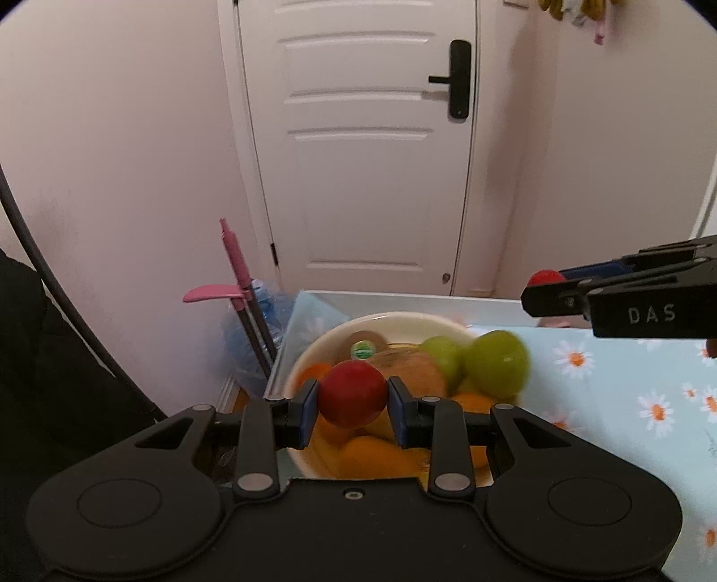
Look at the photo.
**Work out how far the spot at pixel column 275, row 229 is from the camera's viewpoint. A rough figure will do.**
The spot at pixel column 275, row 229 appears at a camera distance of 1.32 metres.

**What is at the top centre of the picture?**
A white door

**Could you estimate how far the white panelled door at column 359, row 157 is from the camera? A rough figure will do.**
The picture puts the white panelled door at column 359, row 157 at a depth of 1.08 metres.

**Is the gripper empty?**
No, it holds a red ball

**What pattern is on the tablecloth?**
It has white daisies with orange centres on a light blue background.

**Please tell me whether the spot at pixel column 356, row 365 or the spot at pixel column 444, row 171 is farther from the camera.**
For the spot at pixel column 356, row 365 versus the spot at pixel column 444, row 171, the deeper object is the spot at pixel column 444, row 171.

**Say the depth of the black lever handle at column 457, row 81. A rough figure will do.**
From where the picture was taken, the black lever handle at column 457, row 81 is about 0.83 metres away.

